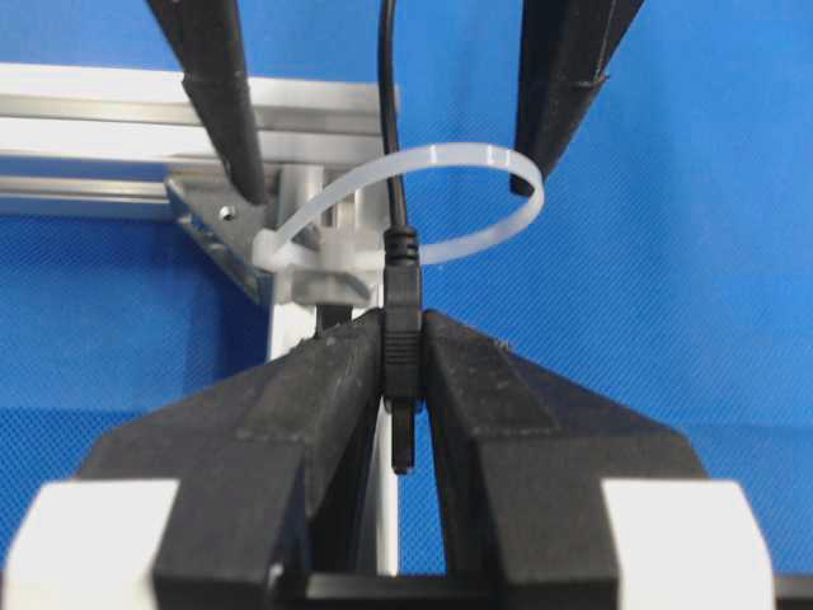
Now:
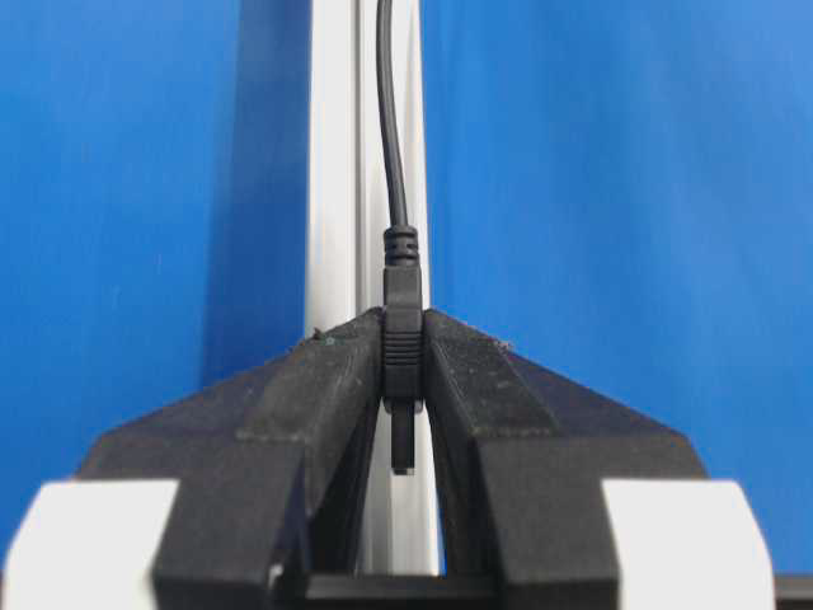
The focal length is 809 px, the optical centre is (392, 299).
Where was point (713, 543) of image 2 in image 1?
on the gripper
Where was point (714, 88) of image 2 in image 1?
out of view
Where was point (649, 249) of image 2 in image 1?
out of view
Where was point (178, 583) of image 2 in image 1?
on the gripper
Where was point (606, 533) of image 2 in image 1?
on the gripper
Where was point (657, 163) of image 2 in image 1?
out of view
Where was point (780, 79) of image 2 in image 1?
out of view
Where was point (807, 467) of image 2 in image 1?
out of view
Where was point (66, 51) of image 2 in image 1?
out of view
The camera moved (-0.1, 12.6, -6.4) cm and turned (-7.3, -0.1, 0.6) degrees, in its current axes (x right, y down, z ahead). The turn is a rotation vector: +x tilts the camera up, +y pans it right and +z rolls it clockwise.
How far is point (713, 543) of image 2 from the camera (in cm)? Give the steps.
Match in image 1: it moves with the camera, so can't triangulate
Depth ~ 6.2 cm
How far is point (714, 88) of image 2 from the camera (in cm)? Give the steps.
Match in image 1: out of view, so can't triangulate
Depth ~ 26.6 cm
